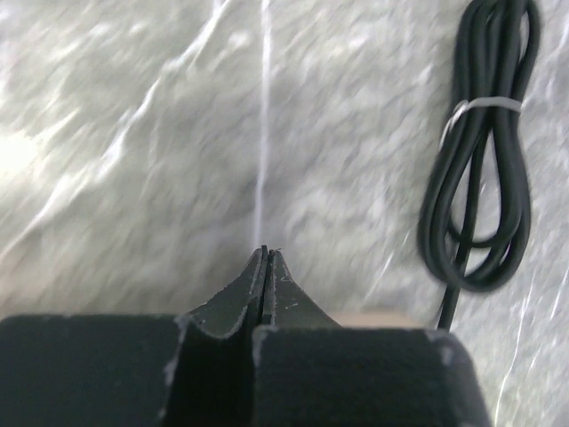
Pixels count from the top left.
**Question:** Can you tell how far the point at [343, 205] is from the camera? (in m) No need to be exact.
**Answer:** About 0.18 m.

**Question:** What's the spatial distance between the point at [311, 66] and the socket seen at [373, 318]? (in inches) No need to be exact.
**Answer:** They're about 5 in apart.

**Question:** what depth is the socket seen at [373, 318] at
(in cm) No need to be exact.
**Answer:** The camera is 20 cm from the socket seen at [373, 318].

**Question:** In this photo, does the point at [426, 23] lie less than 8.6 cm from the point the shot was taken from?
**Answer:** no

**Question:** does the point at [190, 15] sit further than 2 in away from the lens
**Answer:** yes

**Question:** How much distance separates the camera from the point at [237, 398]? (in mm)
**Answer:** 62 mm from the camera.

